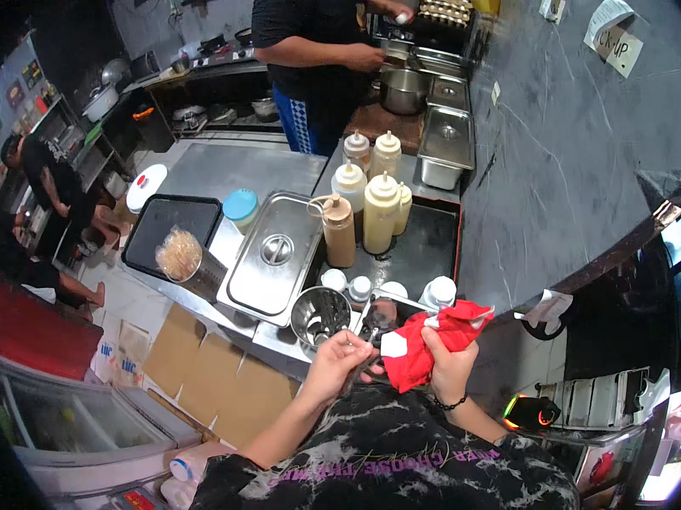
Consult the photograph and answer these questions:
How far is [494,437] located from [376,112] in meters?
1.099

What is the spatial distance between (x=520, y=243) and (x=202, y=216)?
89.6 cm

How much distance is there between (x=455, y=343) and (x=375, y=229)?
36.0 cm

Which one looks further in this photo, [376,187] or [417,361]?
[376,187]

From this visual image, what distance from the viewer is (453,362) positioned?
0.297m

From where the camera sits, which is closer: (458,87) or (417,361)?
(417,361)

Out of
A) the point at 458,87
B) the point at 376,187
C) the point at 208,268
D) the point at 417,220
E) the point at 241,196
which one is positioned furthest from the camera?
the point at 458,87

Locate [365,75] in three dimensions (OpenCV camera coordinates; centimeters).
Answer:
(8.1, -64.6, 77.3)

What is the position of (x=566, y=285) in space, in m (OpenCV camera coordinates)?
(0.276, 0.042, 0.230)

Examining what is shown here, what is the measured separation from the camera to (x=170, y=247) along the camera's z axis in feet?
1.675

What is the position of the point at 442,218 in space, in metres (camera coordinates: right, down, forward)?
(0.312, -0.110, 0.752)

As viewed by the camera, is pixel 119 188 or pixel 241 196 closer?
pixel 241 196

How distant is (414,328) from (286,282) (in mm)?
312

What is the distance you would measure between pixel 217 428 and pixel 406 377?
1.507 meters

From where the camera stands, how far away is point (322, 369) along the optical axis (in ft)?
1.025

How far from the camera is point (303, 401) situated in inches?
11.91

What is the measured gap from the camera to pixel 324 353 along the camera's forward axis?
1.098 feet

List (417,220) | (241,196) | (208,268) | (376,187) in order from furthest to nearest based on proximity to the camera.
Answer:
(417,220), (241,196), (208,268), (376,187)

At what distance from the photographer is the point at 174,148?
2181 mm

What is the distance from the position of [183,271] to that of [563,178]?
0.744 m

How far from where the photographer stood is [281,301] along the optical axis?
53.1cm

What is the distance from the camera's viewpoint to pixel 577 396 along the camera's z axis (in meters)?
0.730

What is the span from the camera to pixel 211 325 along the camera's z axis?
4.522ft
